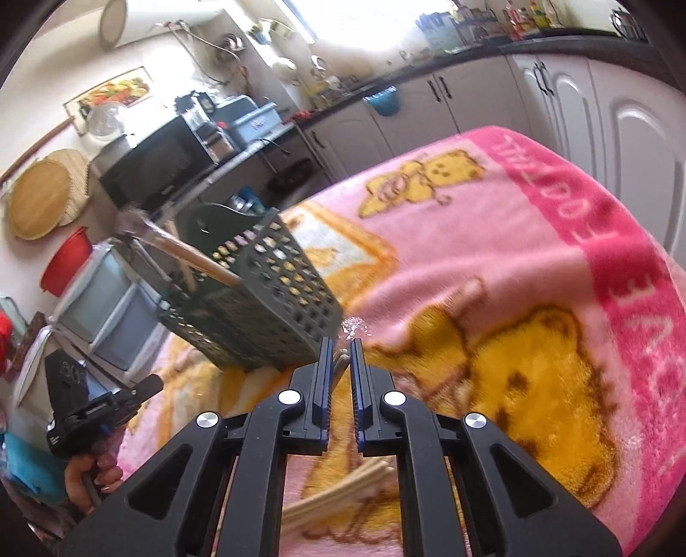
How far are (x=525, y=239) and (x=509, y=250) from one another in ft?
0.073

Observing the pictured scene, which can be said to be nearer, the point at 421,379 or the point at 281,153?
the point at 421,379

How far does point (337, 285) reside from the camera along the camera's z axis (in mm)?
296

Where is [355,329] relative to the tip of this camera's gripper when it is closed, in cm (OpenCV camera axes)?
(1.2, 0.6, 10.4)

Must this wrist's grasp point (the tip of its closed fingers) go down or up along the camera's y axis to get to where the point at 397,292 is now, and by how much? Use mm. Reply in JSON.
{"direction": "up", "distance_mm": 27}

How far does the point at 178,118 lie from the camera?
2.217 feet

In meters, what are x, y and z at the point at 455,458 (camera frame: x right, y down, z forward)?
(0.035, 0.053, 0.061)

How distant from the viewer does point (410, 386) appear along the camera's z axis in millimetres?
168

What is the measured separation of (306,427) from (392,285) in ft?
0.620

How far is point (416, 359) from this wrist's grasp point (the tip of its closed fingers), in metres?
0.077

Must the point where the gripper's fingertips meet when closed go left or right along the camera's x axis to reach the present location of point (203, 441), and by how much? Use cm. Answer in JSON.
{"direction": "left", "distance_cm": 3.9}

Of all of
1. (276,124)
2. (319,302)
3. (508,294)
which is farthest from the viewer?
(276,124)

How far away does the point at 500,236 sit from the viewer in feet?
0.706

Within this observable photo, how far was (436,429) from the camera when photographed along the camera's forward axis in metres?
0.063

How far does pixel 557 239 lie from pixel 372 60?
76.77 inches

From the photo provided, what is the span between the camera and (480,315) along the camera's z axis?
0.554ft

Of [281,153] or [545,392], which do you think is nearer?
[545,392]

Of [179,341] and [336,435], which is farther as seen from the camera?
[179,341]

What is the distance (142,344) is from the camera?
2.258ft

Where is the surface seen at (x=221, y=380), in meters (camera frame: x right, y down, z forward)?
(-0.145, 0.119, 0.280)

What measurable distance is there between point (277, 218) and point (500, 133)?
44.7 centimetres

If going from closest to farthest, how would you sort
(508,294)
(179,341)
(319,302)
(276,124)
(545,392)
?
1. (545,392)
2. (508,294)
3. (319,302)
4. (179,341)
5. (276,124)

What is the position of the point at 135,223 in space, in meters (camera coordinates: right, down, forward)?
(-0.094, -0.027, 0.092)

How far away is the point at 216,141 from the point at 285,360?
112.8cm

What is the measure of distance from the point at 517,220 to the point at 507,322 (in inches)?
4.82

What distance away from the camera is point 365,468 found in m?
0.135

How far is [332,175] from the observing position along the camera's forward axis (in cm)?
159.4
